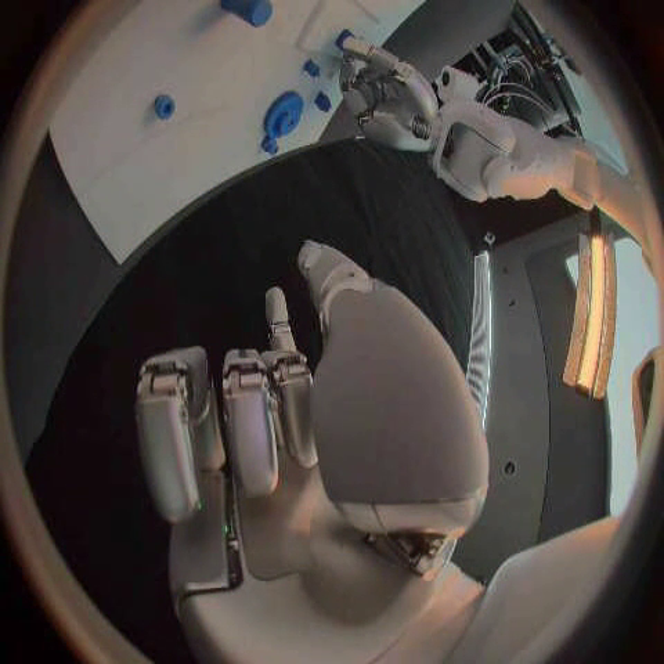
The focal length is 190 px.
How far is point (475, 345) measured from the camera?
4.545ft

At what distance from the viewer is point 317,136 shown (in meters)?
0.299

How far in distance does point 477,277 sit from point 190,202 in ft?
8.761

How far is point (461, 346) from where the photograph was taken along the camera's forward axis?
4.131 ft

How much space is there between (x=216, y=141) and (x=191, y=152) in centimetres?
3.2

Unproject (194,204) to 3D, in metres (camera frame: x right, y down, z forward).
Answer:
(-0.179, -0.138, 0.191)

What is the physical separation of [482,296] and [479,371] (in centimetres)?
85.2

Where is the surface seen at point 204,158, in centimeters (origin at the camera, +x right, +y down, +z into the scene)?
(-13.9, -15.7, 14.8)

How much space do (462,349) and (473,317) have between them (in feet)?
1.771

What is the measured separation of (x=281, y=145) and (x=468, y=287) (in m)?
2.099

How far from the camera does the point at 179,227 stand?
19.5cm

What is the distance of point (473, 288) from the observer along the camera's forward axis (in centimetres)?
178.2

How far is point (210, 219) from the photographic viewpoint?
223mm

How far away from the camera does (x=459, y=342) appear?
124.4 centimetres

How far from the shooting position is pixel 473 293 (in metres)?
1.738

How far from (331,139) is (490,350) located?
1759 mm

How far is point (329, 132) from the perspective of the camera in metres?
0.316

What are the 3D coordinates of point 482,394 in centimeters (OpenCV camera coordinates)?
(119.3, 38.8, 111.1)
